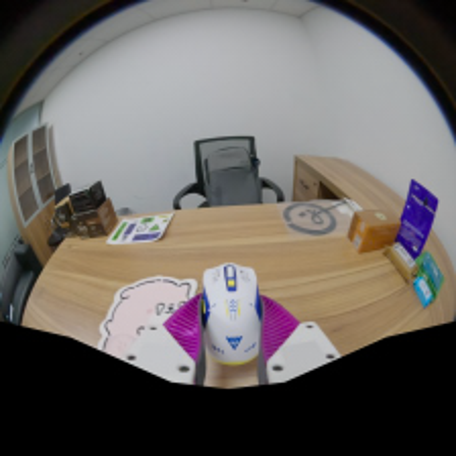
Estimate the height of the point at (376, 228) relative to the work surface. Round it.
approximately 7 cm
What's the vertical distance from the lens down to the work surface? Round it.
approximately 26 cm
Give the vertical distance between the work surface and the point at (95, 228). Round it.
approximately 4 cm
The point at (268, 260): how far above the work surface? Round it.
approximately 0 cm
